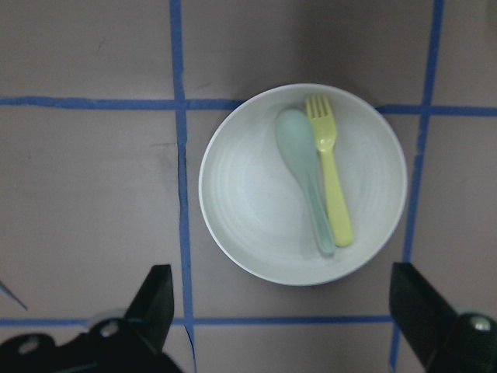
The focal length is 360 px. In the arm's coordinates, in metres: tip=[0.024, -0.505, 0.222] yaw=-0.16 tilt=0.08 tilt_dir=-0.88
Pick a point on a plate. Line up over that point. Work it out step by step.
Plate: at (252, 202)
Where the gripper would land: (257, 169)
Offset right in the image ≈ -0.006 m
Offset up in the image ≈ -0.033 m
Image right, in the arm's axes = (cos(yaw), sin(yaw)) = (cos(-0.16), sin(-0.16)) = (0.987, -0.159)
Image up, in the arm's axes = (-sin(yaw), cos(yaw)) = (0.159, 0.987)
Move = offset right · image right + offset up · image up = -0.006 · (0.987, -0.159) + (-0.033) · (0.159, 0.987) = (-0.011, -0.032) m
New position = tip + move = (0.024, -0.505) + (-0.011, -0.032) = (0.013, -0.537) m
Distance to move = √((-0.011)² + (-0.032)²) = 0.034 m
Lined up before the move (within 0.02 m)? 0.034 ≥ 0.02, so no
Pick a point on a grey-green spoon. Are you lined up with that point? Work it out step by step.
Grey-green spoon: at (296, 140)
Where the gripper would land: (257, 169)
Offset right in the image ≈ 0.037 m
Offset up in the image ≈ 0.029 m
Image right, in the arm's axes = (cos(yaw), sin(yaw)) = (cos(-0.16), sin(-0.16)) = (0.987, -0.159)
Image up, in the arm's axes = (-sin(yaw), cos(yaw)) = (0.159, 0.987)
Move = offset right · image right + offset up · image up = 0.037 · (0.987, -0.159) + 0.029 · (0.159, 0.987) = (0.041, 0.023) m
New position = tip + move = (0.024, -0.505) + (0.041, 0.023) = (0.065, -0.482) m
Distance to move = √(0.041² + 0.023²) = 0.047 m
Lined up (within 0.02 m)? 0.047 ≥ 0.02, so no
